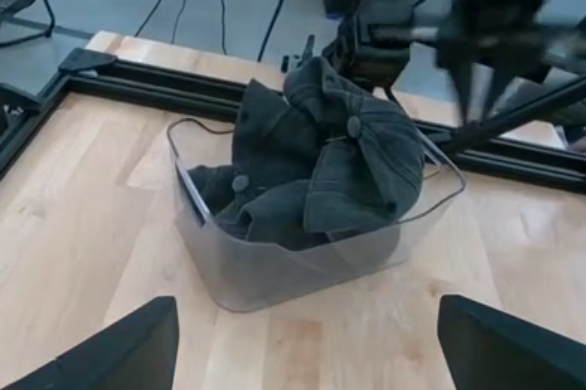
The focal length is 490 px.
I need to center on the cloth at (341, 189). Shift left or right?
Answer:
Right.
From the tips of the fingers, how far forward along the approach axis is the cloth at (341, 189)?
Answer:
26.8 cm.
